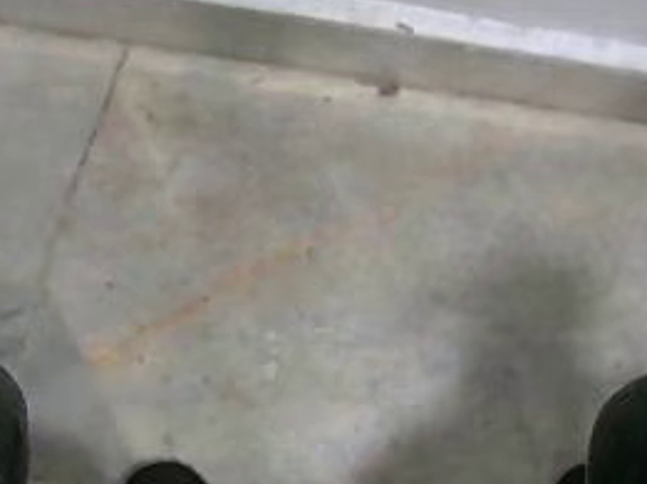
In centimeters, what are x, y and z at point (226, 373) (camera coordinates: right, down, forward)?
(-6.3, 8.7, 64.6)

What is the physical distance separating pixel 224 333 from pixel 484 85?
0.235 m

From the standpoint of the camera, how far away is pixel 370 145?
684 mm

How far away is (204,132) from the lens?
668 mm

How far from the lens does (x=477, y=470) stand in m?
0.661

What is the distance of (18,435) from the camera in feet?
0.322

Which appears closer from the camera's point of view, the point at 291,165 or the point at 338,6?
the point at 338,6

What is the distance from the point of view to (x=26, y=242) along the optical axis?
2.098 feet

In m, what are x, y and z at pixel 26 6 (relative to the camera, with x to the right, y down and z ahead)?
(-0.186, -0.146, 0.629)

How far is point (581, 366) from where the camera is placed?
684 mm

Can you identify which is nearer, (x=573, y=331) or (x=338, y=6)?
(x=338, y=6)

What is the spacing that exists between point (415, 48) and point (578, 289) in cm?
19.9

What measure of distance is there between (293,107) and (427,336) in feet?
0.578

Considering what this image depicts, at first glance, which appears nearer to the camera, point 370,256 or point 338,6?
point 338,6

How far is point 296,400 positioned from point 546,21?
277 millimetres

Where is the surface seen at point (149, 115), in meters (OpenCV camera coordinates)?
(-0.115, -0.082, 0.664)

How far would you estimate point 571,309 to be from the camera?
68.9 centimetres

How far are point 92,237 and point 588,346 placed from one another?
33.9 centimetres

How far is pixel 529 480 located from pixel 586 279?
0.141 metres

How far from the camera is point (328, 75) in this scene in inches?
26.98

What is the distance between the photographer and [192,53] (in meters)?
0.673
